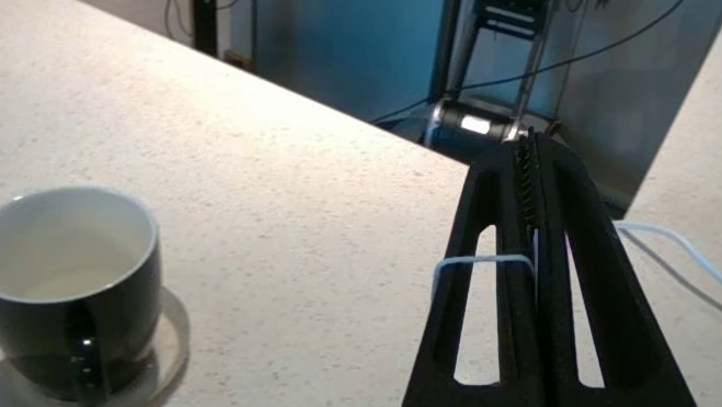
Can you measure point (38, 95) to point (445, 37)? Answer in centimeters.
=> 126.4
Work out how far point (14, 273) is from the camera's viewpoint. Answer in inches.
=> 15.9
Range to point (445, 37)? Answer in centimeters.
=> 178.7
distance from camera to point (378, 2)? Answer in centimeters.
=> 184.5
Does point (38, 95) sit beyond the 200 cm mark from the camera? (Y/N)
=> N
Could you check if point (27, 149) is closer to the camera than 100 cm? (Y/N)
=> Y
